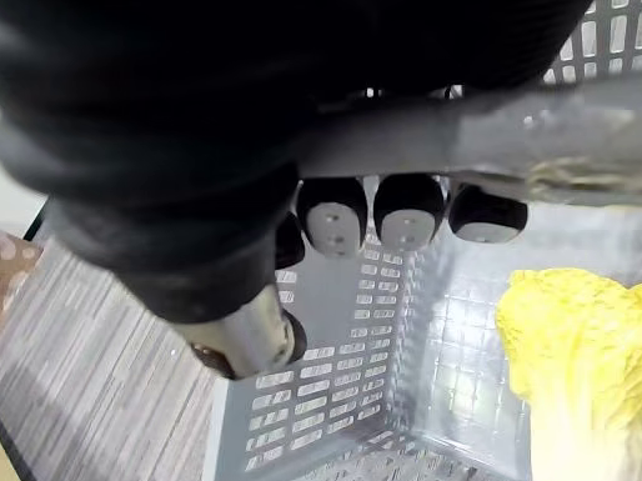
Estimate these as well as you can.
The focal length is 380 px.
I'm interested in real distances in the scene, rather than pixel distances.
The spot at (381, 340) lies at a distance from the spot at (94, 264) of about 30.7 cm.
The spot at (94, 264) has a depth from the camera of 6.4 cm.
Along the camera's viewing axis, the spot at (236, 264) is 6.7 cm out.
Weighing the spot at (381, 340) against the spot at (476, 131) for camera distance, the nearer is the spot at (476, 131).
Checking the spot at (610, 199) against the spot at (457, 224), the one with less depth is the spot at (610, 199).
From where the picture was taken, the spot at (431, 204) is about 9.4 cm away.
